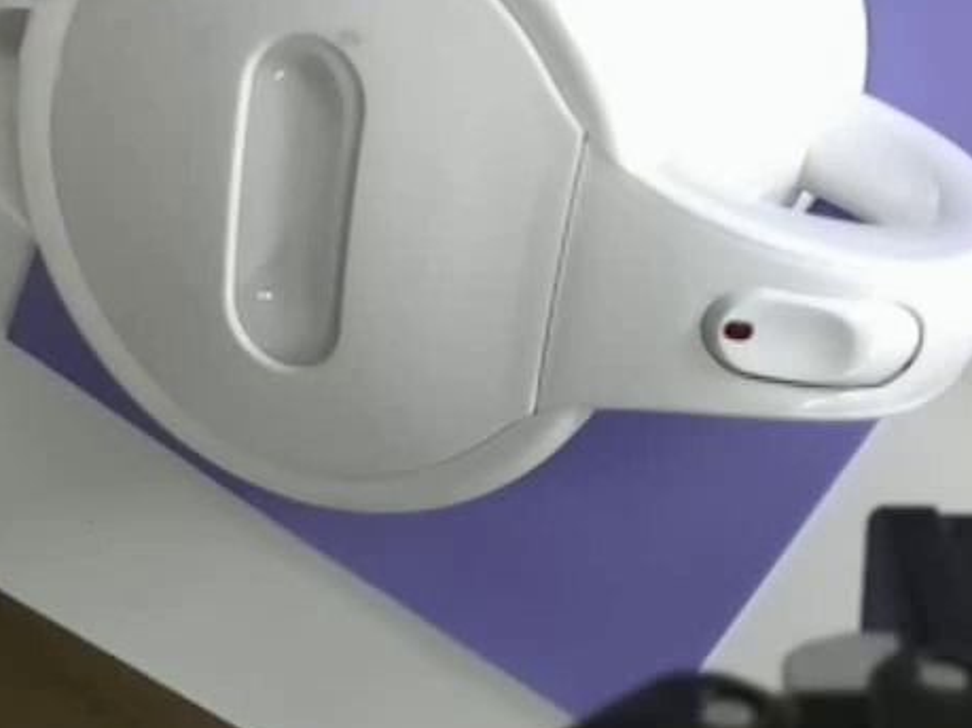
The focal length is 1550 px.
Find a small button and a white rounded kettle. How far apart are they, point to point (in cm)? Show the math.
Small button: pixel (793, 337), depth: about 26.0 cm
White rounded kettle: pixel (407, 104), depth: about 25.5 cm
Difference across the image: about 7.4 cm
Depth difference = 26.0 - 25.5 = 0.5 cm
Distance = sqrt(difference across the image^2 + depth difference^2) = sqrt(7.4^2 + 0.5^2) = 7.4 cm
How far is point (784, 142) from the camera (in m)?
0.346
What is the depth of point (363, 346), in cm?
27.5
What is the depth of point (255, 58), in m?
0.260
